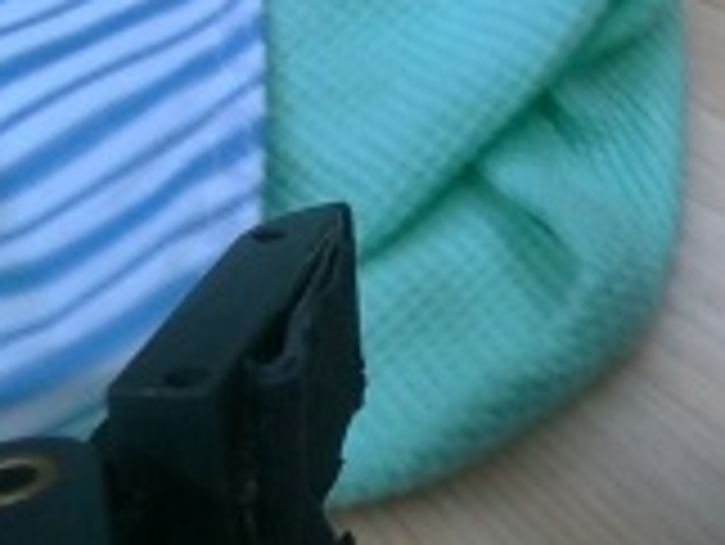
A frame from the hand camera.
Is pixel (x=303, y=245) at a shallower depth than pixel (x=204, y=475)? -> No.
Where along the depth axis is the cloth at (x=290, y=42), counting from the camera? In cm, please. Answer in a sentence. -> Relative to the camera, the cloth at (x=290, y=42) sits at a depth of 15.3cm.
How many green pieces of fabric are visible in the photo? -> There is one green piece of fabric.
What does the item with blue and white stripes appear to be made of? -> Woven fabric
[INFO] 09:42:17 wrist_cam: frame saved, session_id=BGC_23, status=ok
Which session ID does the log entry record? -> BGC_23
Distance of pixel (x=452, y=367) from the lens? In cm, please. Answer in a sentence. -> The image puts pixel (x=452, y=367) at a depth of 13.1cm.
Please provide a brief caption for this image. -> Black gripper above green and striped fabrics
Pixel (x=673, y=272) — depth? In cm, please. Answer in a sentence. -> The image puts pixel (x=673, y=272) at a depth of 13.9cm.
